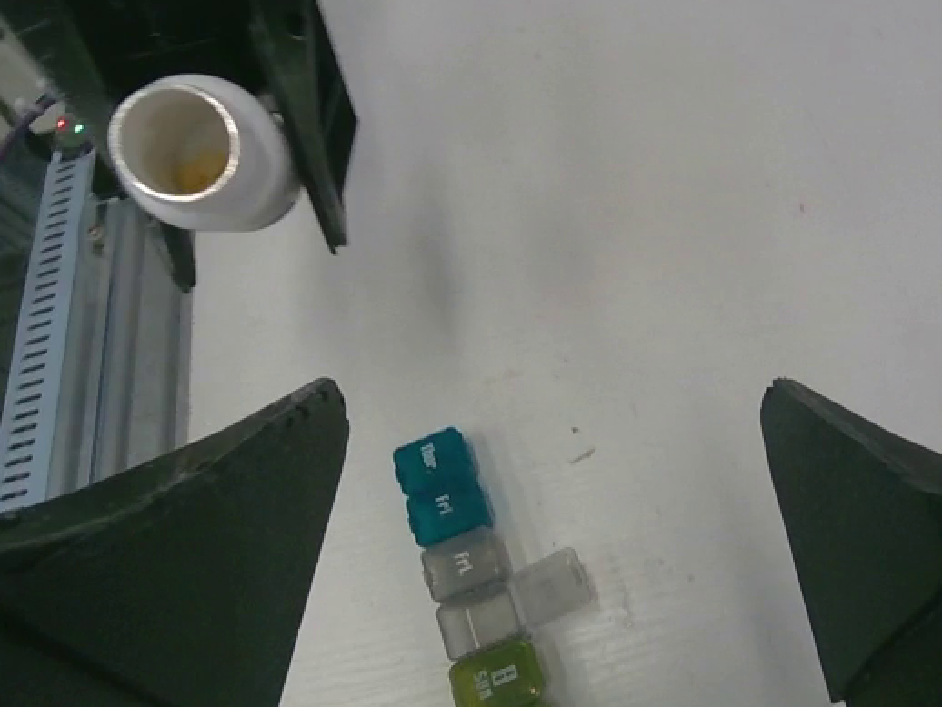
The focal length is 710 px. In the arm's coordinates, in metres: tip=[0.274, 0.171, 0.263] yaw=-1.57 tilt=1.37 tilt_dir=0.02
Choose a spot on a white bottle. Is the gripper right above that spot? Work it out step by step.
White bottle: pixel (199, 149)
Spot straight below the gripper: (613, 574)
Error right in the image ≈ -0.115 m
Error up in the image ≈ 0.094 m
Image right, in the arm's axes = (cos(yaw), sin(yaw)) = (cos(-1.57), sin(-1.57)) = (0.001, -1.000)
Image up, in the arm's axes = (-sin(yaw), cos(yaw)) = (1.000, 0.001)
Move = error right × image right + error up × image up = -0.115 × (0.001, -1.000) + 0.094 × (1.000, 0.001) = (0.094, 0.115) m
New position = tip + move = (0.274, 0.171) + (0.094, 0.115) = (0.368, 0.286) m
Distance to move = √(0.094² + 0.115²) = 0.149 m
Lined up (within 0.02 m)? 0.149 ≥ 0.02, so no
